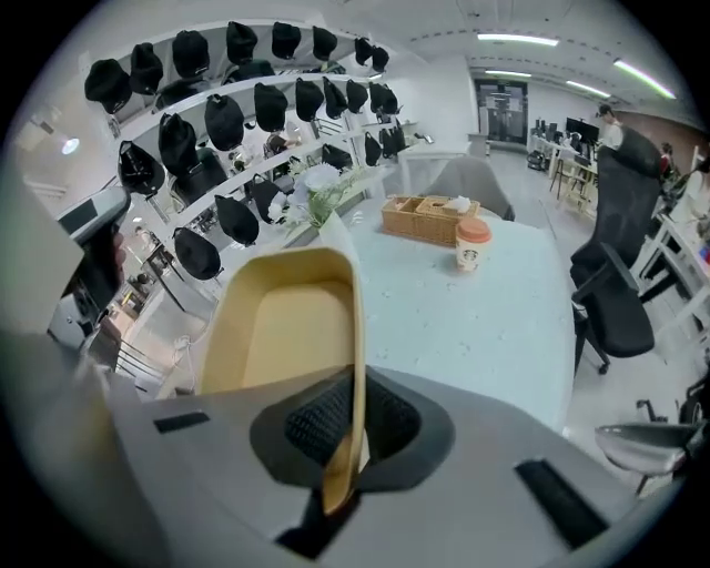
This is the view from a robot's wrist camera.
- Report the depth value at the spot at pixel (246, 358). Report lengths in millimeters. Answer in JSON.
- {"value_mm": 138}
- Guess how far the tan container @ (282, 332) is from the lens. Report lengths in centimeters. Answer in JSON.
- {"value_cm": 14.7}
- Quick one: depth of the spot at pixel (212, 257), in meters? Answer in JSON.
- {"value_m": 0.547}
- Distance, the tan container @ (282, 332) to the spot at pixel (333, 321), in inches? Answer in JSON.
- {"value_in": 2.0}
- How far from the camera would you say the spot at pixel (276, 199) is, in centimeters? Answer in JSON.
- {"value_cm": 33.5}
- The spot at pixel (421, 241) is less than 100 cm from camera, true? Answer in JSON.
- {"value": true}
